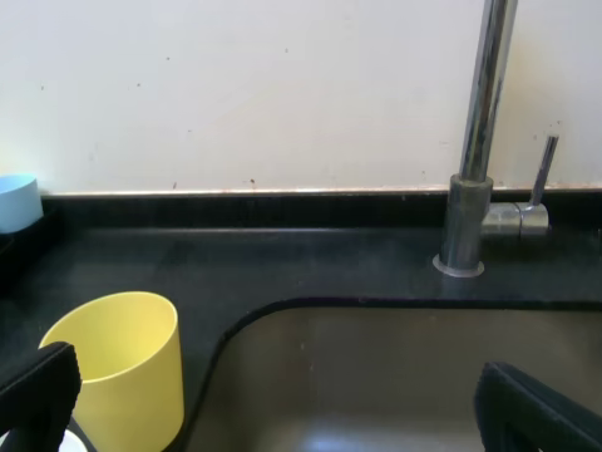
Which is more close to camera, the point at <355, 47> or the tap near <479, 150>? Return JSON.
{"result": "tap near <479, 150>"}
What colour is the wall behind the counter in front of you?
Off-white
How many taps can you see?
I can see one tap.
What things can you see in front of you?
I can see a yellow cup, part of a light blue container, a metal tap and a sink set in a black countertop.
